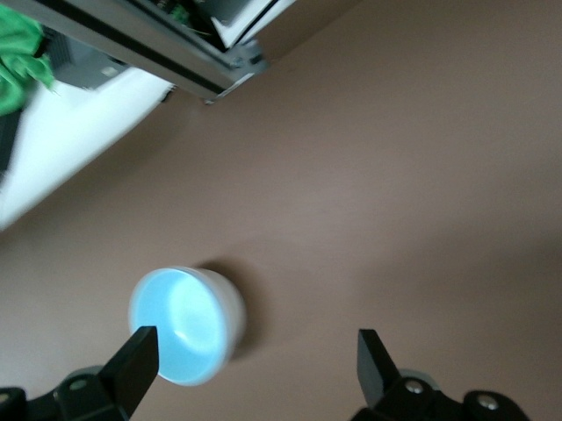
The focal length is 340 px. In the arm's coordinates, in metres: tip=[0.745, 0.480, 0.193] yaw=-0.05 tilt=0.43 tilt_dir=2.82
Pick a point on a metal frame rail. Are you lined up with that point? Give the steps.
Metal frame rail: at (167, 65)
Spot straight below the gripper: (347, 270)
Gap right in the picture ≈ -0.129 m
Gap up in the picture ≈ 0.186 m
Picture right, in the arm's axes = (cos(yaw), sin(yaw)) = (cos(-0.05), sin(-0.05)) = (0.999, -0.050)
Picture up, in the arm's axes = (-sin(yaw), cos(yaw)) = (0.050, 0.999)
Move = gap right · picture right + gap up · picture up = -0.129 · (0.999, -0.050) + 0.186 · (0.050, 0.999) = (-0.120, 0.192) m
Target = tip + move = (0.745, 0.480) + (-0.120, 0.192) = (0.625, 0.672) m
Distance to move = √((-0.120)² + 0.192²) = 0.226 m
Lined up (within 0.02 m)? 0.226 ≥ 0.02, so no
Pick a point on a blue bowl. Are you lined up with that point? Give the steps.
Blue bowl: at (187, 324)
Spot straight below the gripper: (347, 270)
Gap right in the picture ≈ -0.183 m
Gap up in the picture ≈ -0.072 m
Picture right, in the arm's axes = (cos(yaw), sin(yaw)) = (cos(-0.05), sin(-0.05)) = (0.999, -0.050)
Picture up, in the arm's axes = (-sin(yaw), cos(yaw)) = (0.050, 0.999)
Move = gap right · picture right + gap up · picture up = -0.183 · (0.999, -0.050) + (-0.072) · (0.050, 0.999) = (-0.186, -0.063) m
Target = tip + move = (0.745, 0.480) + (-0.186, -0.063) = (0.559, 0.417) m
Distance to move = √((-0.186)² + (-0.063)²) = 0.196 m
Lined up (within 0.02 m)? 0.196 ≥ 0.02, so no
